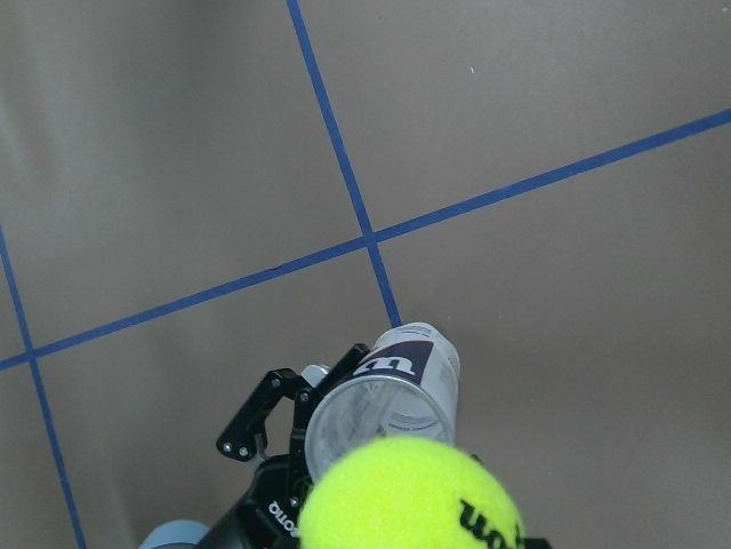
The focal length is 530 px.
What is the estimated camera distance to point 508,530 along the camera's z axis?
0.152 meters

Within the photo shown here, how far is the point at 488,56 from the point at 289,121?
0.613 ft

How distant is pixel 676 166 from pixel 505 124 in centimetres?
13.8

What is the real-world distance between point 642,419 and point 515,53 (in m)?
0.320

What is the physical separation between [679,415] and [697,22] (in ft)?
1.019

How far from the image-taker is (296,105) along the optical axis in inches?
19.41

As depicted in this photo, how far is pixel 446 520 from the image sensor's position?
0.487ft

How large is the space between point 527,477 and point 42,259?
21.08 inches

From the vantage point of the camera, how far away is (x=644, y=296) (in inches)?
16.68

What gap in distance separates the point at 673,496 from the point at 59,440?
59.7 cm

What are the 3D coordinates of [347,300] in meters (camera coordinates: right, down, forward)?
(-0.017, 0.025, 0.485)

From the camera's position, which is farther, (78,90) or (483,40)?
(78,90)

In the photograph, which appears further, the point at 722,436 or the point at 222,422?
the point at 222,422

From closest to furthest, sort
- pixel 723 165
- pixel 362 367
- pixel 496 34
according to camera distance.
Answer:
pixel 362 367 < pixel 723 165 < pixel 496 34

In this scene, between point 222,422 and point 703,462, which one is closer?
point 703,462

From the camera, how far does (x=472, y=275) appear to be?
0.457m

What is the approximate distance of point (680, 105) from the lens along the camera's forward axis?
41.4 centimetres

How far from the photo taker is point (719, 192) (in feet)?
1.342

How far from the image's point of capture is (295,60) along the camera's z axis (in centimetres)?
49.2

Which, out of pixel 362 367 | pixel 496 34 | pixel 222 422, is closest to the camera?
pixel 362 367

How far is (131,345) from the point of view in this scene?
0.543 metres

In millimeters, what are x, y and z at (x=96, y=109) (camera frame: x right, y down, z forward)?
(-280, -170, 547)

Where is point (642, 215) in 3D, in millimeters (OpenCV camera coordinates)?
(222, -46, 423)
